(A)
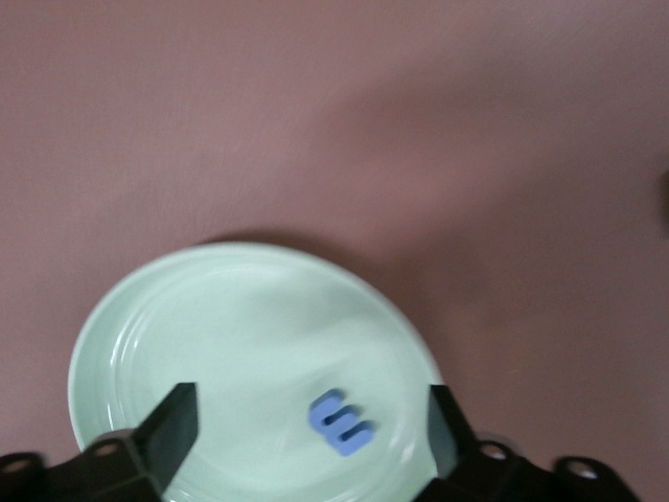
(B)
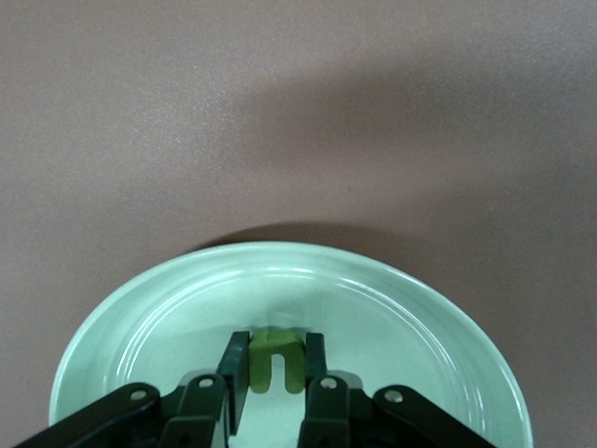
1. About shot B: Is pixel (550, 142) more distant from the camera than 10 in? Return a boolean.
False
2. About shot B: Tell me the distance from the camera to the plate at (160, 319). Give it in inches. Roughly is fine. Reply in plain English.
Around 7 in.
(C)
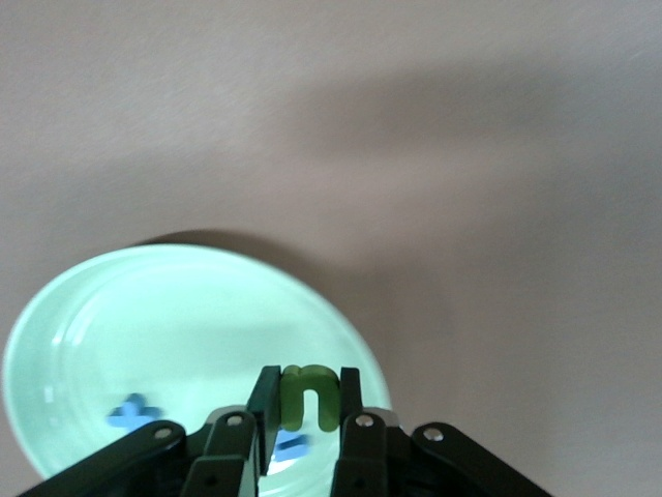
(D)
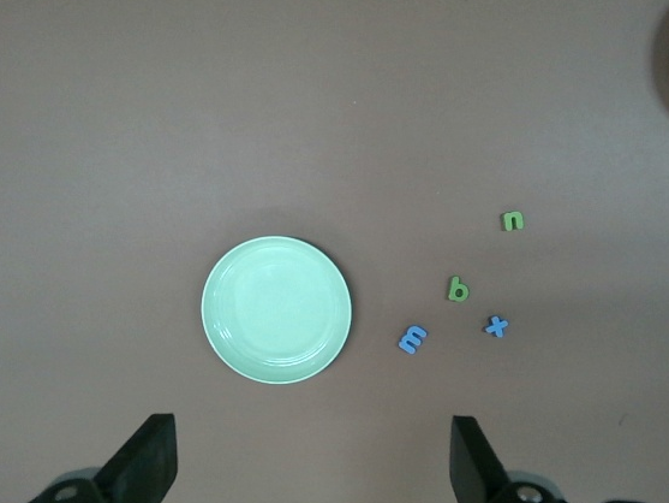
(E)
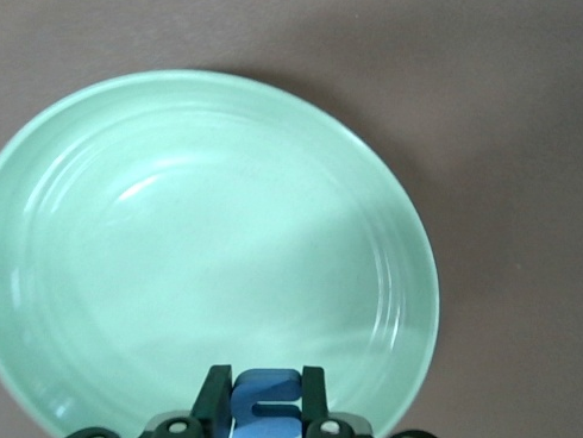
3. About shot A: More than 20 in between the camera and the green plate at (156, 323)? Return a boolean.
False
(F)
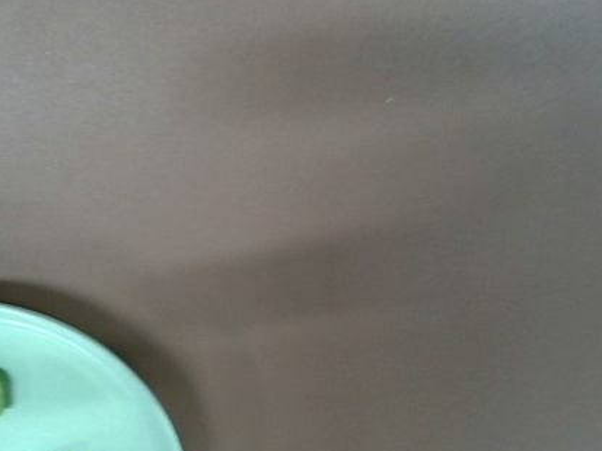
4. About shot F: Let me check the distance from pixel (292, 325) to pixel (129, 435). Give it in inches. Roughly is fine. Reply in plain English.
~4 in
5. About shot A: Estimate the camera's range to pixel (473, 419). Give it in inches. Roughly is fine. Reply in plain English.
The camera is 9 in from pixel (473, 419).
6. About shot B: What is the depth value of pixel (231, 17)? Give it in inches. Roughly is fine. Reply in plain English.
Roughly 5 in.
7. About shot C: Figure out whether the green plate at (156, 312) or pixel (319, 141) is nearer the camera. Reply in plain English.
Going with pixel (319, 141).
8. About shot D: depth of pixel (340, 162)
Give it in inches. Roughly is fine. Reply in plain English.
24 in or so.
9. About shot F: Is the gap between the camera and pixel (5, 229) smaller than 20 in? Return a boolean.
True
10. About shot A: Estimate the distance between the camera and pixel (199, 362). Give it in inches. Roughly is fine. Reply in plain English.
The depth is 9 in.
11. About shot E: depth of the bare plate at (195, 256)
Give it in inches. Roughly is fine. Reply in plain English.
The camera is 8 in from the bare plate at (195, 256).
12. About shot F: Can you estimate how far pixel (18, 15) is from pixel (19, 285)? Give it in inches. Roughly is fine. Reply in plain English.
approx 5 in
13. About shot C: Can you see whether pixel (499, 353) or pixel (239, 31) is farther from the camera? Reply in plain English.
I think pixel (499, 353).
